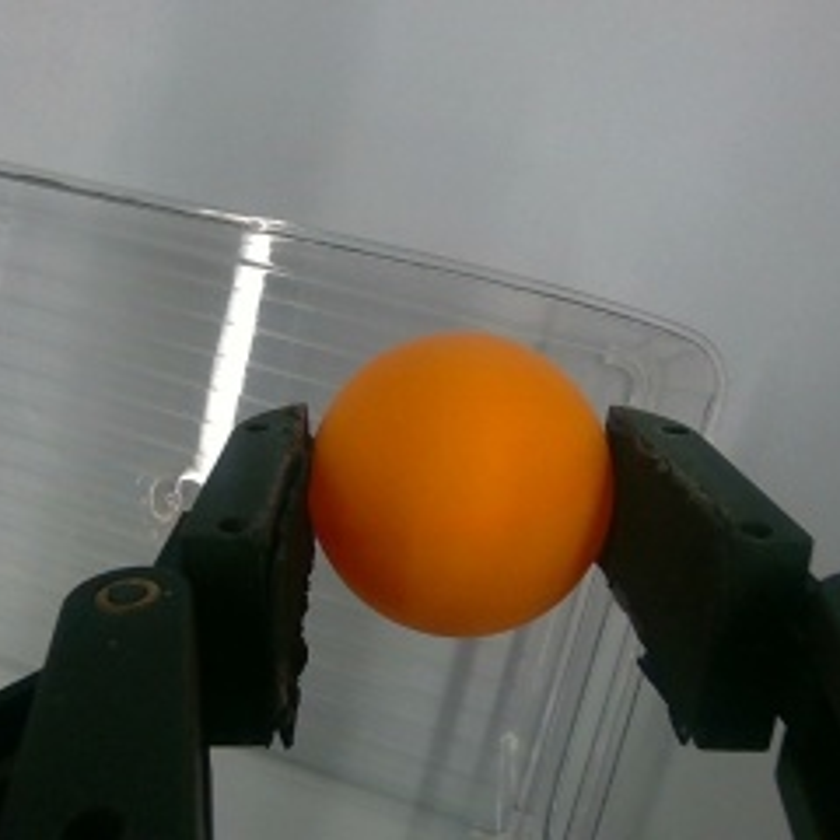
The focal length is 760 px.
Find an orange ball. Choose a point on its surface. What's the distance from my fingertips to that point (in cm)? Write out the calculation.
Where the fingertips would meet: at (456, 470), depth ≈ 11.4 cm
Orange ball: at (460, 481), depth ≈ 7.8 cm
Ahead = object depth − fingertip depth = 7.8 − 11.4 = -3.6 cm
Right of the fingertips ≈ -0.3 cm
Down from the fingertips ≈ -0.1 cm
Total distance = √(ahead² + right² + down²) = √((-3.6)² + (-0.3)² + (-0.1)²) = 3.6 cm
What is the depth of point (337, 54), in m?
0.22
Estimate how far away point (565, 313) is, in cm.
22.0
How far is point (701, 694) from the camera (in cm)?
7.0
